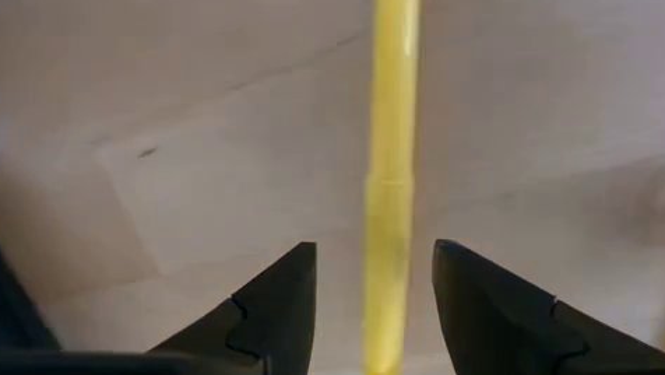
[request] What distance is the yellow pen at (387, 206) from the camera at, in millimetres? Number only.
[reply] 114
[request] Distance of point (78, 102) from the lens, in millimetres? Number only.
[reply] 126
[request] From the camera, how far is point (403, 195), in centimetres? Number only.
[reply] 11.4
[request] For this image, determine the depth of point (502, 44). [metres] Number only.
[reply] 0.105
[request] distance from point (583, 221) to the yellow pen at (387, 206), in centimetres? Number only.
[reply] 5.1
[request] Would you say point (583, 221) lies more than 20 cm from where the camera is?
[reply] No
